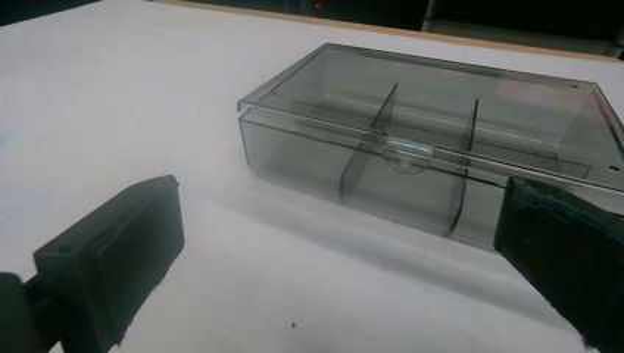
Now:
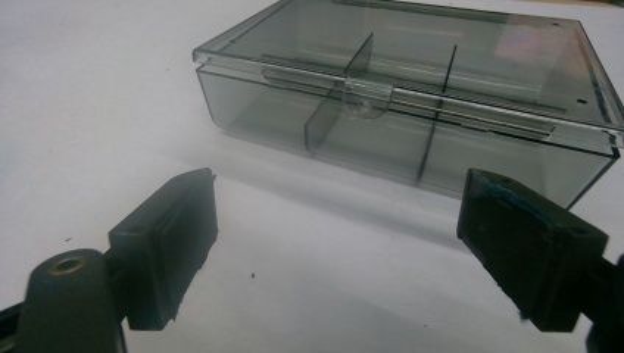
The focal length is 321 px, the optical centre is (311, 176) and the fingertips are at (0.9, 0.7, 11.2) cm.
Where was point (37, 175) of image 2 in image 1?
[76, 212]
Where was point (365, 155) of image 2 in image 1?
[398, 205]
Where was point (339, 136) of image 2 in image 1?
[369, 184]
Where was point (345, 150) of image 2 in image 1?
[377, 199]
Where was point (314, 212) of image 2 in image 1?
[349, 260]
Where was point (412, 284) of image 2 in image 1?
[453, 340]
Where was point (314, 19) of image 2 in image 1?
[340, 69]
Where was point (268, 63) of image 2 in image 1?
[305, 116]
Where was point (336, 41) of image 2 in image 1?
[360, 88]
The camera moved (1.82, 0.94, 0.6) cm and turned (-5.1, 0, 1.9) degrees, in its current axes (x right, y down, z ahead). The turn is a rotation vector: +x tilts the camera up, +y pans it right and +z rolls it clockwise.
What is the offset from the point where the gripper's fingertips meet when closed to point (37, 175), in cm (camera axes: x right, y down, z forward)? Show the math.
In image 1: (76, 212)
Lens distortion: small
Without the rotation = (76, 212) rotated by (5.1, 0, -1.9) degrees = (78, 191)
Parallax in x = 78 - 37 = 41 px
Pixels from centre = 78 - 311 = -233 px
Depth = (focal length * move right - pixels from centre * move ahead) / parallax = (321 * 1.82 - (-233) * 0.6) / 41 = (584.22 - (-139.8)) / 41 = 724.02 / 41 = 17.7 cm
Right of the camera: about -15.3 cm
Down from the camera: about 0.0 cm
Offset = (right, down, depth) - fingertips = (-15.3, 0.0, 17.7) - (0.9, 0.7, 11.2) = (-16.2, -0.7, 6.5) cm
Is that point where the fingertips would close? no
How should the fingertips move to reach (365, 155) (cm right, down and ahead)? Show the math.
In image 1: (398, 205)
Lens distortion: small
Without the rotation = (398, 205) rotated by (5.1, 0, -1.9) degrees = (398, 173)
Parallax in x = 398 - 365 = 33 px
Pixels from centre = 398 - 311 = 87 px
Depth = (focal length * move right - pixels from centre * move ahead) / parallax = (321 * 1.82 - 87 * 0.6) / 33 = (584.22 - 52.2) / 33 = 532.02 / 33 = 16.1 cm
Right of the camera = (x - centre x) * depth / focal length = (365 - 311) * 16.1 / 321 = 2.7 cm
Down from the camera = (y - centre y) * depth / focal length = (155 - 176) * 16.1 / 321 = -1.1 cm
Offset = (right, down, depth) - fingertips = (2.7, -1.1, 16.1) - (0.9, 0.7, 11.2) = (1.8, -1.8, 4.9) cm
Is that point where the fingertips would close? no
